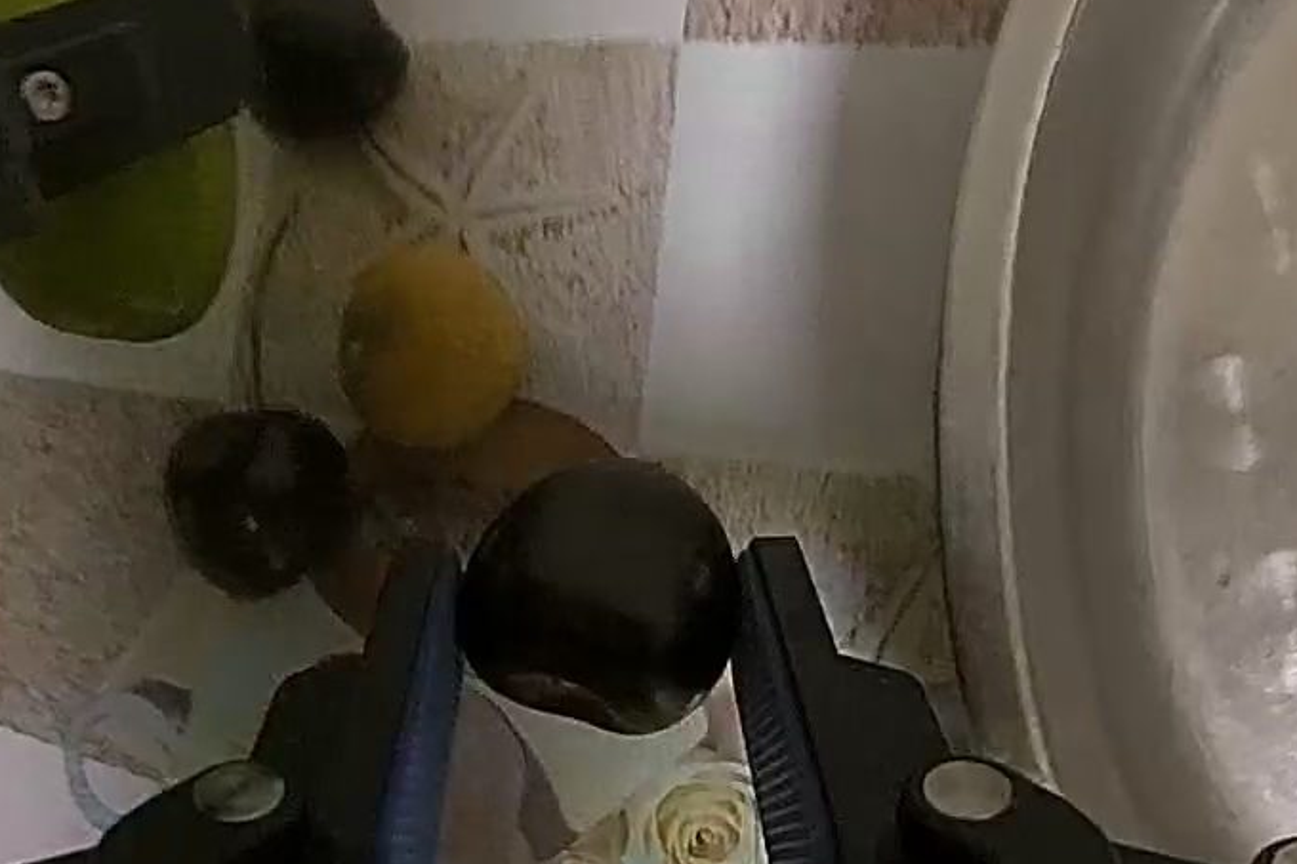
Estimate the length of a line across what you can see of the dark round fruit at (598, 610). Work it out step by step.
Physical span ≈ 2.9 cm
Endpoints: (568, 716), (640, 463)
Span in the image = sqrt((640 - 568)^2 + (716 - 463)^2) = 263 px
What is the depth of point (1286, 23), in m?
0.146
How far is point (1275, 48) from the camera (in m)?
0.146
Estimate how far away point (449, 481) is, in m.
0.165
